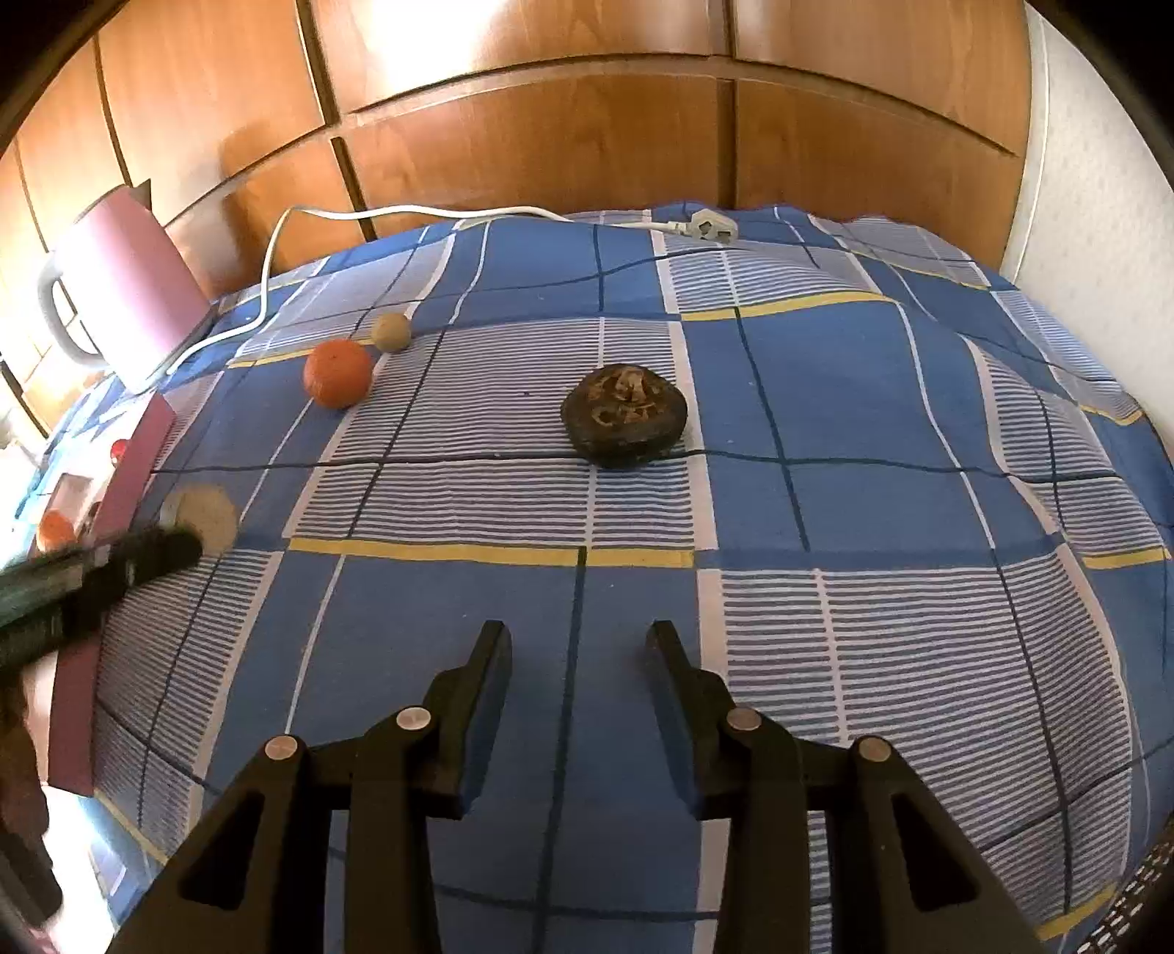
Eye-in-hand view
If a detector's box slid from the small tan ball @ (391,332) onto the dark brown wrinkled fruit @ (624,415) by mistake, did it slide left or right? Right
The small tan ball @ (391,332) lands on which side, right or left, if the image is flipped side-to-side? Right
